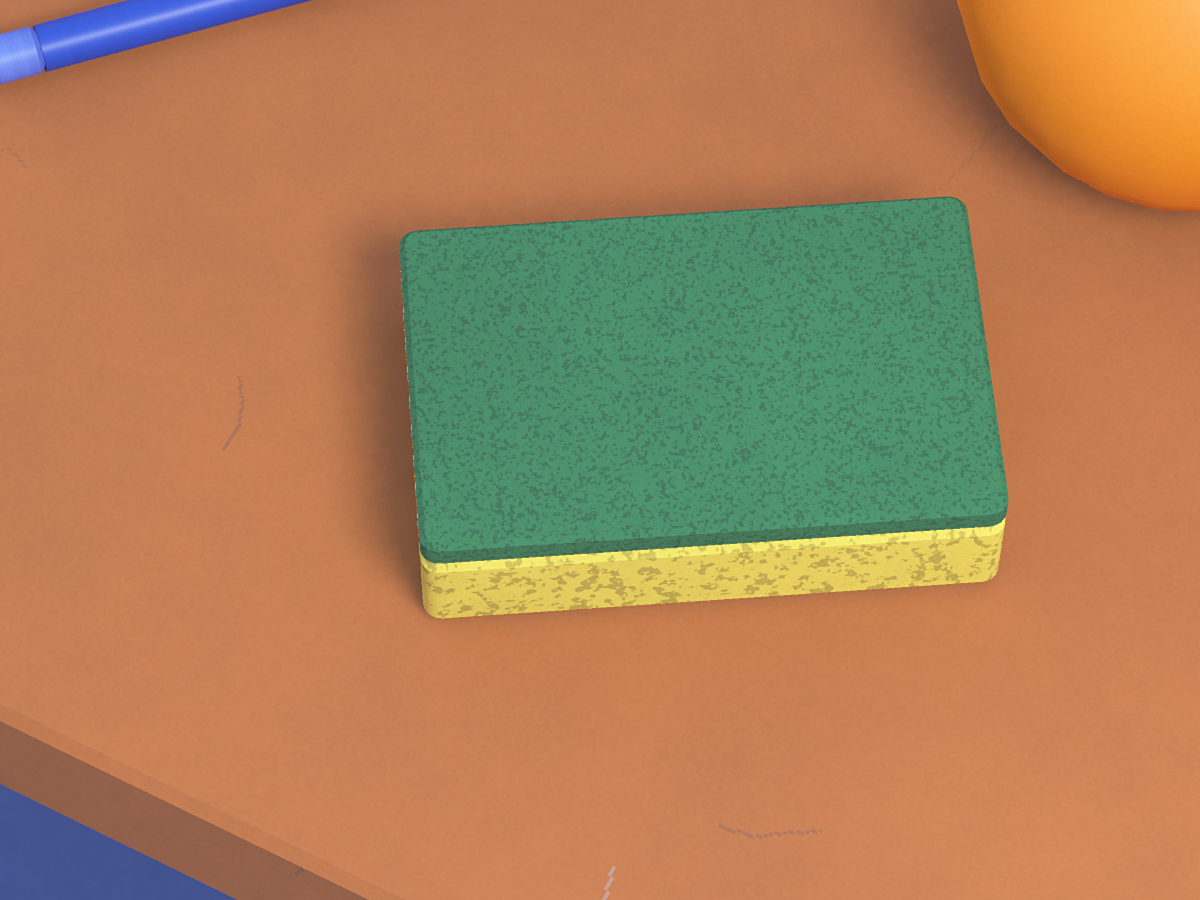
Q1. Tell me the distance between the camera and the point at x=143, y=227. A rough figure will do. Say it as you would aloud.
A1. Eight hundred twenty-six millimetres

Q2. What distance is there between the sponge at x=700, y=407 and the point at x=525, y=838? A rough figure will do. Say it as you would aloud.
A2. Seventy-seven millimetres

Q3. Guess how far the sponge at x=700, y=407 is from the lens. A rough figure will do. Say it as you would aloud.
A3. Seven hundred seventy-seven millimetres

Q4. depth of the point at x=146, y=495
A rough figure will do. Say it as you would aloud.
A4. Seven hundred ninety-eight millimetres

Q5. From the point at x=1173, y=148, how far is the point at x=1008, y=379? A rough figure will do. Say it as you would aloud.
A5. Fifty-four millimetres

